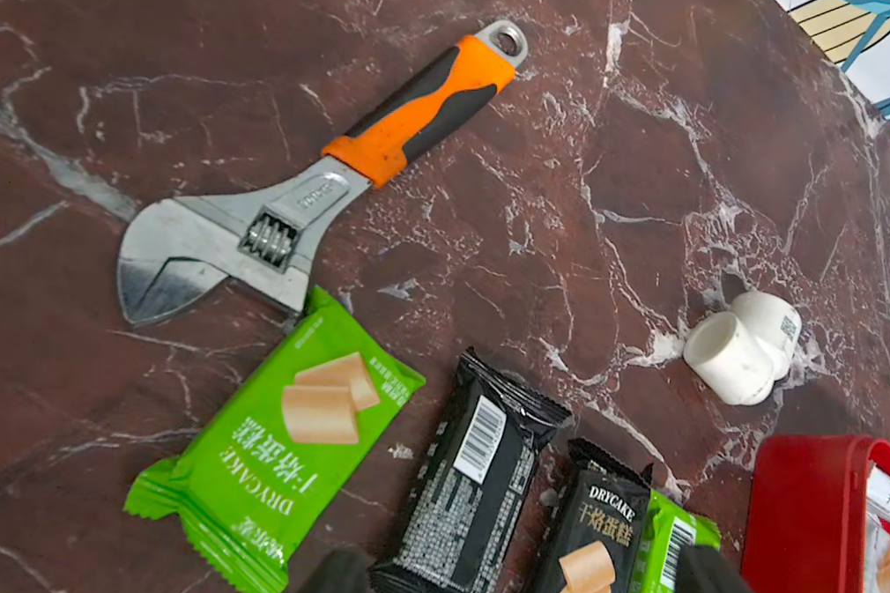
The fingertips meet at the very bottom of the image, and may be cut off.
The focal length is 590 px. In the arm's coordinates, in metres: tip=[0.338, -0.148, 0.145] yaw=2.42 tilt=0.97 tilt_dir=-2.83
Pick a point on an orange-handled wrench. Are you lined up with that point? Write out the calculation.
Orange-handled wrench: at (315, 196)
Spot straight below the gripper: (293, 511)
Error right in the image ≈ -0.002 m
Error up in the image ≈ 0.099 m
Image right, in the arm's axes = (cos(yaw), sin(yaw)) = (cos(2.42), sin(2.42)) = (-0.751, 0.661)
Image up, in the arm's axes = (-sin(yaw), cos(yaw)) = (-0.661, -0.751)
Move = error right × image right + error up × image up = -0.002 × (-0.751, 0.661) + 0.099 × (-0.661, -0.751) = (-0.064, -0.076) m
Target = tip + move = (0.338, -0.148) + (-0.064, -0.076) = (0.274, -0.224) m
Length of the move = √((-0.064)² + (-0.076)²) = 0.099 m
Lined up (within 0.02 m)? 0.099 ≥ 0.02, so no
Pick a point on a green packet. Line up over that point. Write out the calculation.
Green packet: at (271, 443)
Spot straight below the gripper: (293, 511)
Error right in the image ≈ -0.009 m
Error up in the image ≈ 0.019 m
Image right, in the arm's axes = (cos(yaw), sin(yaw)) = (cos(2.42), sin(2.42)) = (-0.751, 0.661)
Image up, in the arm's axes = (-sin(yaw), cos(yaw)) = (-0.661, -0.751)
Move = error right × image right + error up × image up = -0.009 × (-0.751, 0.661) + 0.019 × (-0.661, -0.751) = (-0.006, -0.020) m
Target = tip + move = (0.338, -0.148) + (-0.006, -0.020) = (0.332, -0.168) m
Length of the move = √((-0.006)² + (-0.020)²) = 0.021 m
Already lined up (within 0.02 m)? 0.021 ≥ 0.02, so no
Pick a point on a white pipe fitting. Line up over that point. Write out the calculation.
White pipe fitting: at (743, 346)
Spot straight below the gripper: (293, 511)
Error right in the image ≈ 0.204 m
Error up in the image ≈ 0.061 m
Image right, in the arm's axes = (cos(yaw), sin(yaw)) = (cos(2.42), sin(2.42)) = (-0.751, 0.661)
Image up, in the arm's axes = (-sin(yaw), cos(yaw)) = (-0.661, -0.751)
Move = error right × image right + error up × image up = 0.204 × (-0.751, 0.661) + 0.061 × (-0.661, -0.751) = (-0.194, 0.089) m
Target = tip + move = (0.338, -0.148) + (-0.194, 0.089) = (0.144, -0.059) m
Length of the move = √((-0.194)² + 0.089²) = 0.213 m
Already lined up (within 0.02 m)? 0.213 ≥ 0.02, so no
